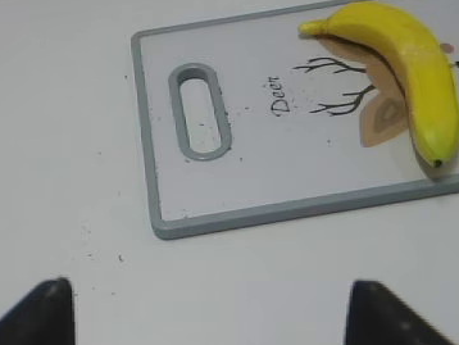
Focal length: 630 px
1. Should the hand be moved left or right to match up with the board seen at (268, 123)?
right
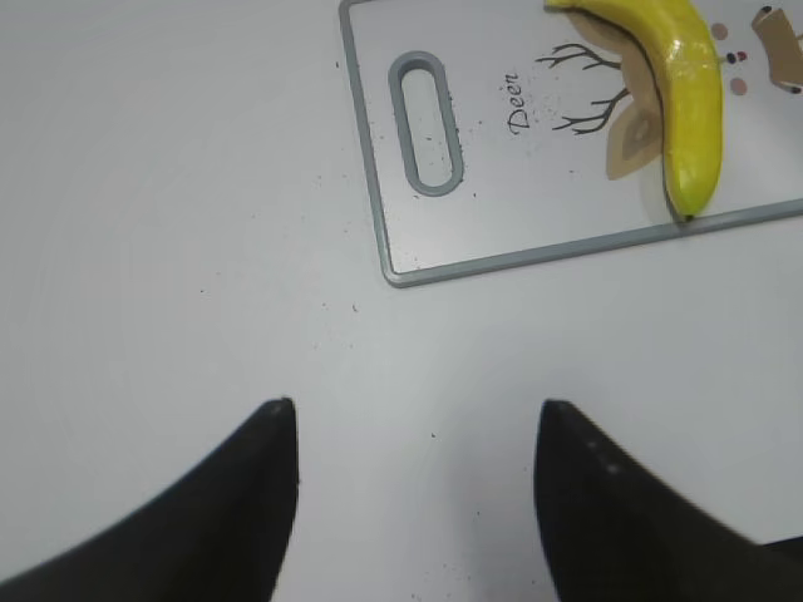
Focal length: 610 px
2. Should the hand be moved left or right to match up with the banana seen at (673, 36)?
right
